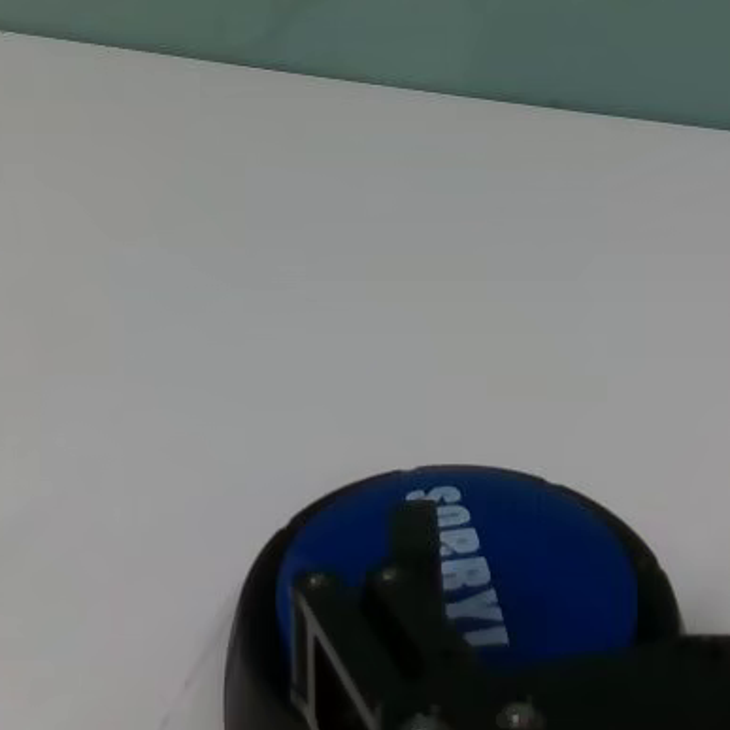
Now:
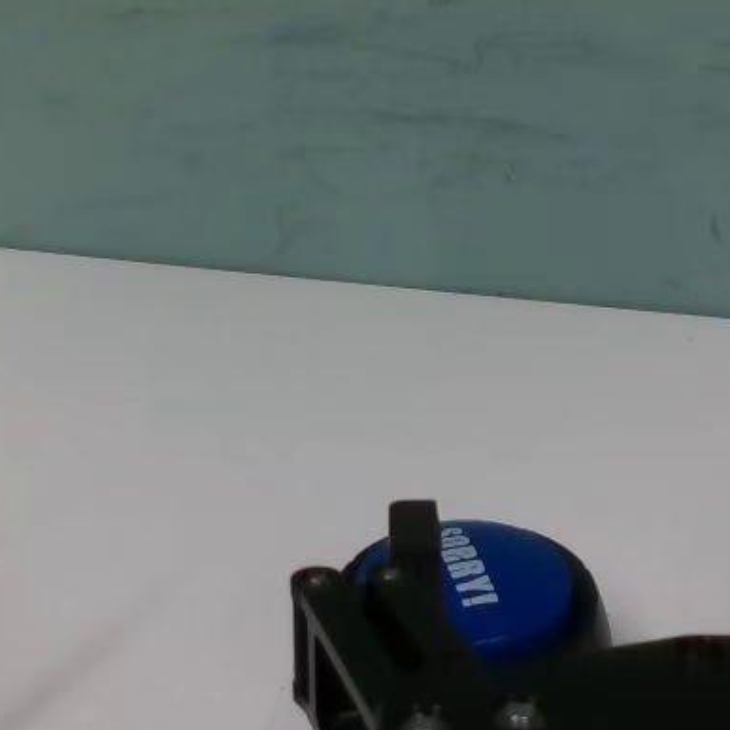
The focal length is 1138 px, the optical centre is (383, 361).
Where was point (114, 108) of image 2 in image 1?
out of view
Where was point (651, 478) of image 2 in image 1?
out of view
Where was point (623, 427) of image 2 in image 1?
[715, 301]
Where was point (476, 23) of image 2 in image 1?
out of view
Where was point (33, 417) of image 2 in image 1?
out of view
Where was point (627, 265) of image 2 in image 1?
out of view
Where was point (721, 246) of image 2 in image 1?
out of view
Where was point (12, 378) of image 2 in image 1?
out of view
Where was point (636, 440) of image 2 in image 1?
out of view
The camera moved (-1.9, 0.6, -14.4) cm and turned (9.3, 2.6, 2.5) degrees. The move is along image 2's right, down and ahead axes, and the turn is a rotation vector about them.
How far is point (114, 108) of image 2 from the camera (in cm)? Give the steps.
In image 1: out of view, so can't triangulate
Depth by eye ≈ 72.5 cm
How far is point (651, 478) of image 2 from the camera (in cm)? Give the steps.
In image 1: out of view, so can't triangulate
Depth by eye ≈ 46.1 cm
